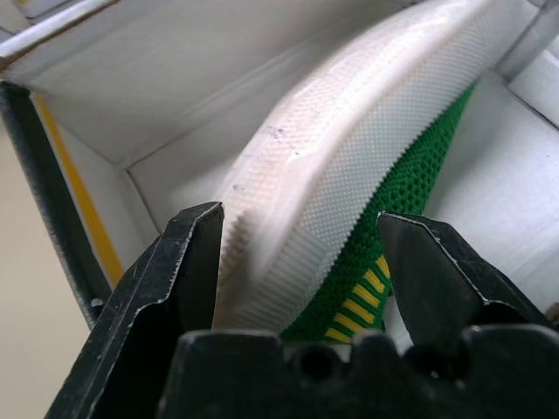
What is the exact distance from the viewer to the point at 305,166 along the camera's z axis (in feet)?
0.325

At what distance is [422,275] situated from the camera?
0.258 feet

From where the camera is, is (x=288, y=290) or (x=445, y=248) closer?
(x=445, y=248)

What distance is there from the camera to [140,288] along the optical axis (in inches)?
2.39

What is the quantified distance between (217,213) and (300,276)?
0.029m

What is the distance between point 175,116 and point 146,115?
0.51 inches

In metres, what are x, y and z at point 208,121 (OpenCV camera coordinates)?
(-0.032, -0.042, 0.167)

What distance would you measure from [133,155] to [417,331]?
0.512 feet

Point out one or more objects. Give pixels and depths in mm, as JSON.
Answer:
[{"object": "shoe", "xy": [348, 200], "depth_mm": 103}]

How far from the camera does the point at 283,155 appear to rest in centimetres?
10.5

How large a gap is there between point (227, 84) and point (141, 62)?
4.4 centimetres

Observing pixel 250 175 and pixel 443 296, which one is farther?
pixel 250 175

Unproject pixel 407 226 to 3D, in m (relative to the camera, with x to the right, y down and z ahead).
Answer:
(0.033, 0.004, 0.085)

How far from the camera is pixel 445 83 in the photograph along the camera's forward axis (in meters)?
0.114

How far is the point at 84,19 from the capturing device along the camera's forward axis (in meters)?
0.106

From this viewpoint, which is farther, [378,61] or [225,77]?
[225,77]

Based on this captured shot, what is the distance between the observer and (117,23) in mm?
112

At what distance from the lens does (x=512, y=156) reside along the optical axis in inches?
5.53
